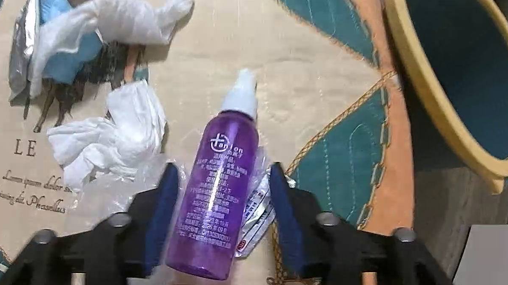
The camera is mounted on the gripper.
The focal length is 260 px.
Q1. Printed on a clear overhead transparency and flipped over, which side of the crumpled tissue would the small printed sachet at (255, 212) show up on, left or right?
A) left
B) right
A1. A) left

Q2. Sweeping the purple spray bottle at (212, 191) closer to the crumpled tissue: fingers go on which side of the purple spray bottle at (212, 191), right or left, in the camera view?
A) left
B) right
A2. B) right

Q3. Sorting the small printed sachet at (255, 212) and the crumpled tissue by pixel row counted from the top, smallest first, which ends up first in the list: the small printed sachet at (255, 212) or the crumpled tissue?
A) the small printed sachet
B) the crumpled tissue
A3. B) the crumpled tissue

